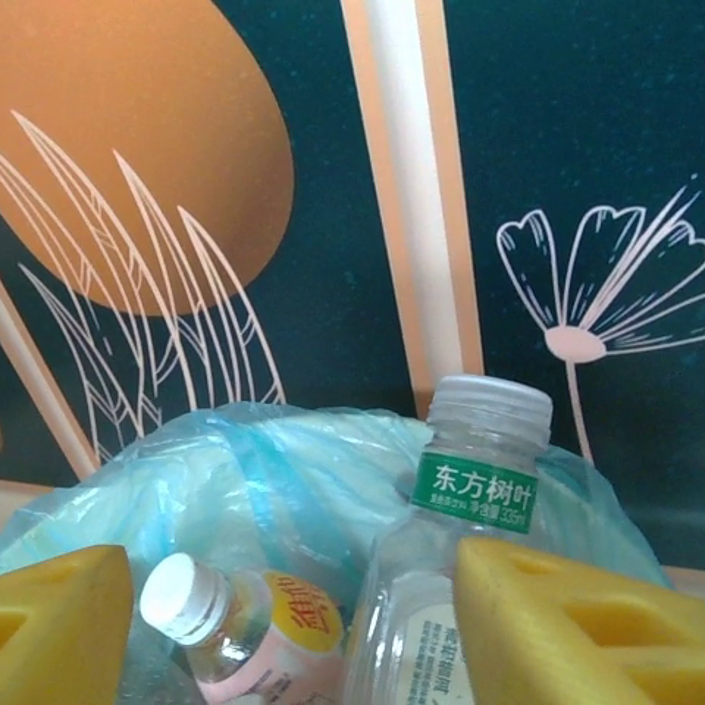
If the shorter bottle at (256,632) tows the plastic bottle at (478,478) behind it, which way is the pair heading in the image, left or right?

left

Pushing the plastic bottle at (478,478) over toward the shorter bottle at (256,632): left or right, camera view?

left

